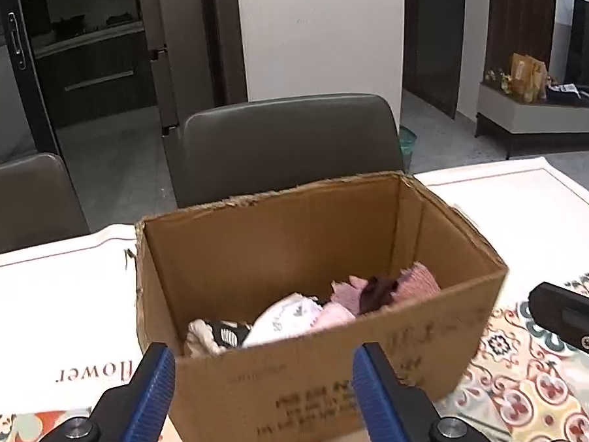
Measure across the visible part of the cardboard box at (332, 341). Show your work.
Actual span ~ 19.9 cm
Edges: (294, 189), (354, 429)
Apparent span = sqrt((354 - 294)**2 + (429 - 189)**2) = 247 px
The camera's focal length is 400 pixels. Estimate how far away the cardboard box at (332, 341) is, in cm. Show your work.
Depth = focal length * actual span / apparent span = 400 * 19.9 / 247 = 32.2 cm
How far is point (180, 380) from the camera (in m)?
0.202
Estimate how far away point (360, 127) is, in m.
0.639
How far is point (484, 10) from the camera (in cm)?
194.7
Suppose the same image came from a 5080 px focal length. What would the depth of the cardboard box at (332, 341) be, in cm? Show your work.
Depth = focal length * actual span / apparent span = 5080 * 19.9 / 247 = 409.3 cm
